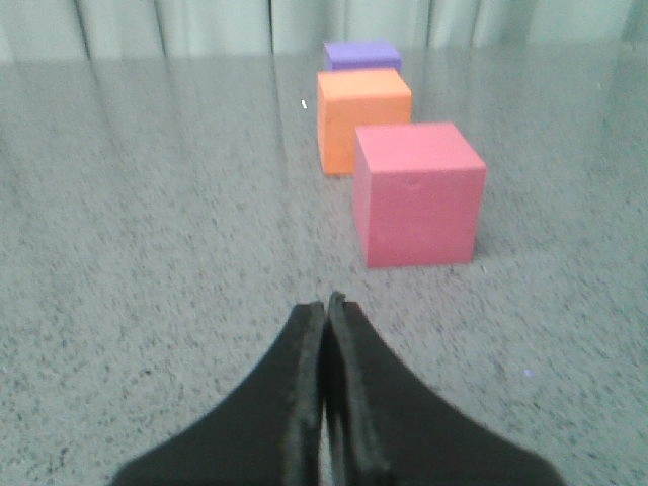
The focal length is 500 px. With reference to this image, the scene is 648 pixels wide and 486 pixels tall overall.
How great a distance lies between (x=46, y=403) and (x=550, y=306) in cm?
23.6

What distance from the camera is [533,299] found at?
25.6 centimetres

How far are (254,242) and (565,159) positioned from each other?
25.4 centimetres

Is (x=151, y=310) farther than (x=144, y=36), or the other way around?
(x=144, y=36)

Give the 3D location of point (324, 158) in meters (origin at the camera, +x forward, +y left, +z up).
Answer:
(0.371, 0.000, 0.046)

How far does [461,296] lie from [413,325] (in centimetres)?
3.5

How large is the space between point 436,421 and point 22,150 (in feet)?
1.52

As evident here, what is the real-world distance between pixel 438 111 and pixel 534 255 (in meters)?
0.24

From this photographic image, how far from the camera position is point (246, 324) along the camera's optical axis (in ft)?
0.80

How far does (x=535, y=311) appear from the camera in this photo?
248 mm

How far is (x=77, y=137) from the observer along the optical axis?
45.2 centimetres

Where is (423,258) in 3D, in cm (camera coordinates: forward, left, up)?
(27.9, -5.5, -2.1)

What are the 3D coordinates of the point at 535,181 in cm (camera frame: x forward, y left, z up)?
(36.2, -15.2, 2.8)

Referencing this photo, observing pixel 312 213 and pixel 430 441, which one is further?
pixel 312 213

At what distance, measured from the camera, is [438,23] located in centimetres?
68.8

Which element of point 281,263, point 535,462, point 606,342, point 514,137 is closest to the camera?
point 535,462

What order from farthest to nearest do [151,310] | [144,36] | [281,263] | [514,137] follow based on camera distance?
[144,36] → [514,137] → [281,263] → [151,310]

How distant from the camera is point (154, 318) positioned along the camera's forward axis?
0.820 feet

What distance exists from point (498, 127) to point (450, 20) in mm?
298

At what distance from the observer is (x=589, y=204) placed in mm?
333

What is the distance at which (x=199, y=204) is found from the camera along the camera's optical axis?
0.35 meters

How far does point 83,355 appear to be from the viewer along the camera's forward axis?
0.23 metres

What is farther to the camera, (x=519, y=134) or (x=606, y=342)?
(x=519, y=134)
